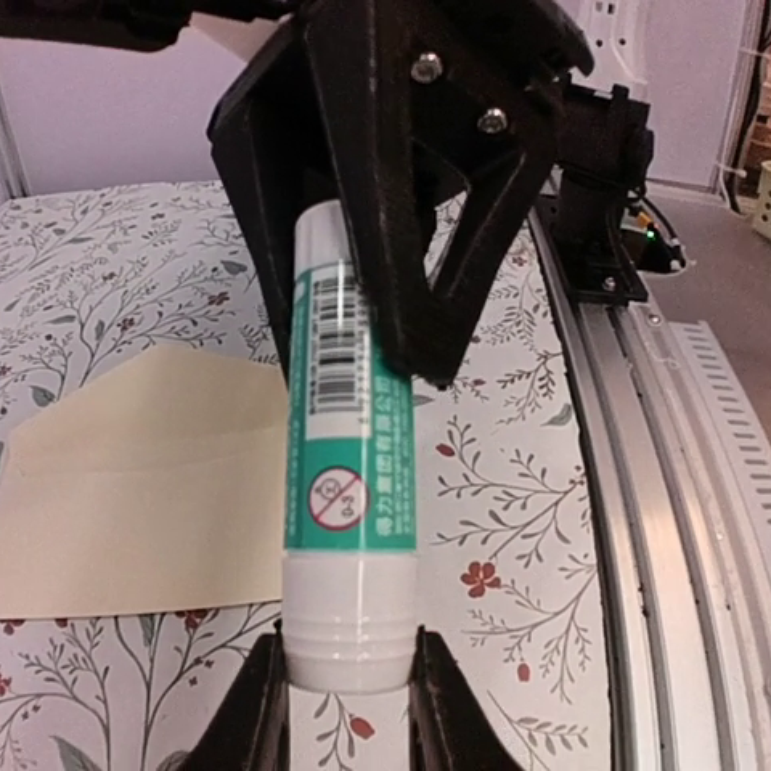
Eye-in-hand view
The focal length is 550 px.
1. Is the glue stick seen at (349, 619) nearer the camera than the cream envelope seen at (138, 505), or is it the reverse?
Pretty sure it's the glue stick.
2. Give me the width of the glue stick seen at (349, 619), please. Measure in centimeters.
It measures about 2.1 cm.
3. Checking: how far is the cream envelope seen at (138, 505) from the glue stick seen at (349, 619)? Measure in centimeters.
Just about 22.2 cm.
